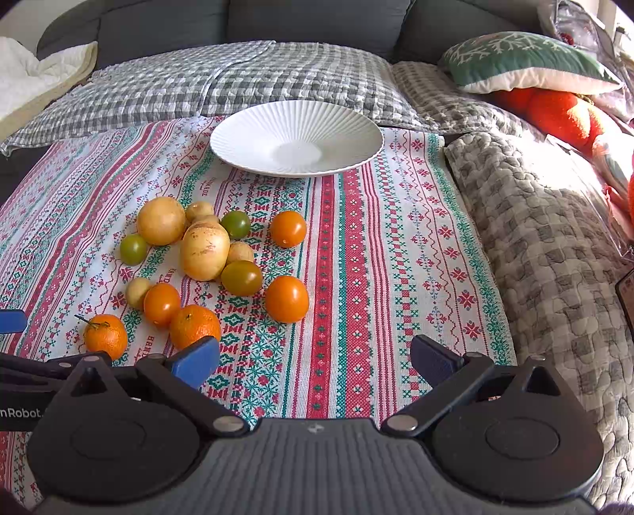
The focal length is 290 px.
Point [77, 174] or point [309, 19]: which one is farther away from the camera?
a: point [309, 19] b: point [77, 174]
a
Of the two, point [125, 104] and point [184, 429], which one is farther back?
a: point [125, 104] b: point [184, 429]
a
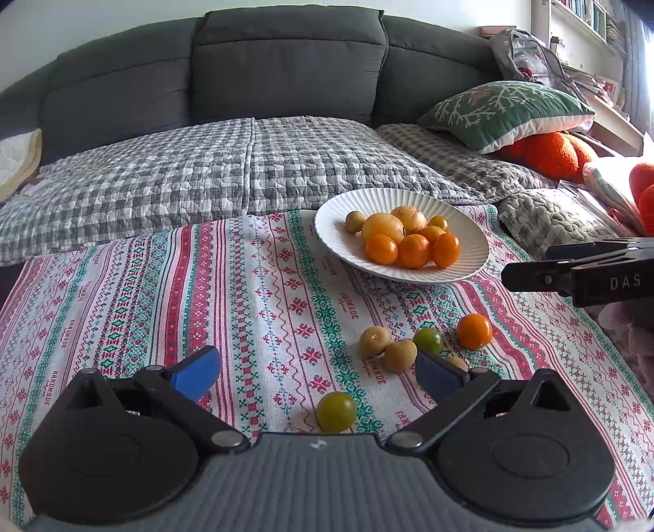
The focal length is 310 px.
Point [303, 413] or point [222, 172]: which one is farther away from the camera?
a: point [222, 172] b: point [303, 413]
a
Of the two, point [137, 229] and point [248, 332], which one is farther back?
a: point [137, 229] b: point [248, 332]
a
